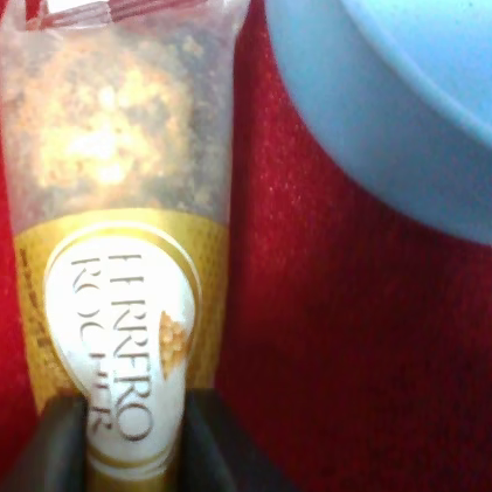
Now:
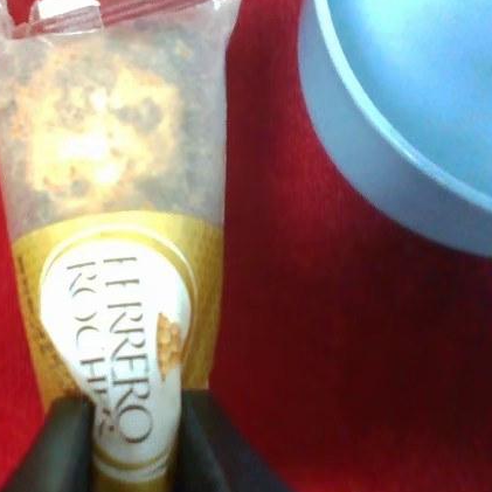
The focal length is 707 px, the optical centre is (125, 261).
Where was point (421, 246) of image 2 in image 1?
[411, 231]
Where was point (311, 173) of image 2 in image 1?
[279, 135]
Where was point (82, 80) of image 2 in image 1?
moved
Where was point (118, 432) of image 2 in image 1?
moved
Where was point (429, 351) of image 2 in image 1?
[418, 363]
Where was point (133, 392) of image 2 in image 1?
moved
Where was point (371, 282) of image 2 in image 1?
[348, 273]
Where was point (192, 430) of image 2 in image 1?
on the gripper
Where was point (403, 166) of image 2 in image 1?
[414, 106]
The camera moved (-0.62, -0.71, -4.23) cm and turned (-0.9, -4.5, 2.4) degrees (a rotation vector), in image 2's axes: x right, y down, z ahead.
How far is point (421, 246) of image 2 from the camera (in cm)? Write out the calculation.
Same point in image 1: (411, 231)
Lens distortion: small
Corrected for the turn = (411, 231) rotated by (0.9, 4.5, -2.4) degrees = (476, 205)
Parallax in x = 476 - 421 = 55 px
Pixels from centre = 476 - 125 = 351 px
Depth = (focal length · move right - pixels from centre · move ahead) / parallax = (707 · (-0.62) - 351 · (-4.23)) / 55 = (-438.34 - (-1484.73)) / 55 = 1046.39 / 55 = 19.0 cm
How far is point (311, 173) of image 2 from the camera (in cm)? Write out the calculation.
Same point in image 1: (279, 135)
Lens distortion: small
Corrected for the turn = (279, 135) rotated by (0.9, 4.5, -2.4) degrees = (333, 113)
Parallax in y = 113 - 173 = -60 px
Pixels from centre = 113 - 261 = -148 px
Depth = (focal length · move down - pixels from centre · move ahead) / parallax = (707 · (-0.71) - (-148) · (-4.23)) / (-60) = (-501.97 - 626.04) / (-60) = -1128.01 / (-60) = 18.8 cm
